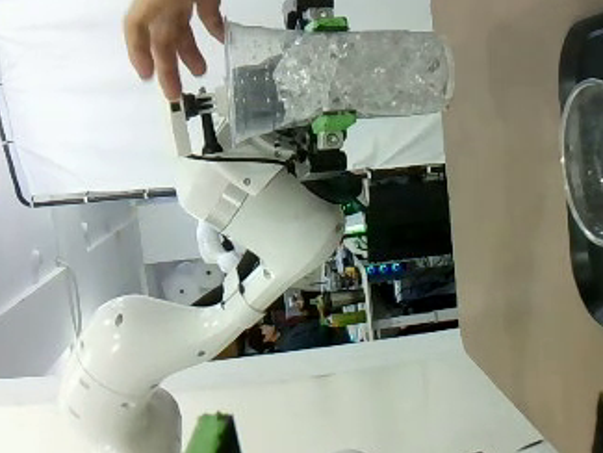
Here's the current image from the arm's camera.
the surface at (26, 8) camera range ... 2.0 metres
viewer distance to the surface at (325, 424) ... 1.2 metres
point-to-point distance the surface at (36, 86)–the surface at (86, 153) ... 0.3 metres
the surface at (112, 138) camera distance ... 2.2 metres
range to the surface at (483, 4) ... 0.9 metres
